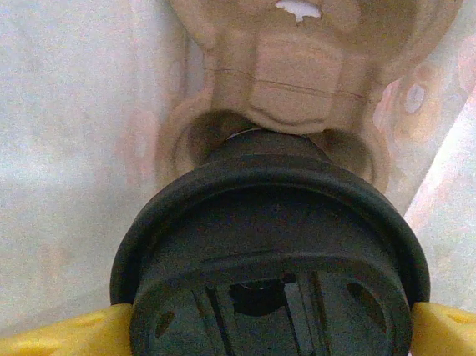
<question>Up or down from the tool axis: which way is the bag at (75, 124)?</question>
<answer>Move the gripper up.</answer>
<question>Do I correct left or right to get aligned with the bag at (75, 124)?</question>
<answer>My answer: left.</answer>
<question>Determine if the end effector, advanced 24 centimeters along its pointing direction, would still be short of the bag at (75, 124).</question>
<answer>no</answer>
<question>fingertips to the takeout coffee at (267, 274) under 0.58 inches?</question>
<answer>no</answer>
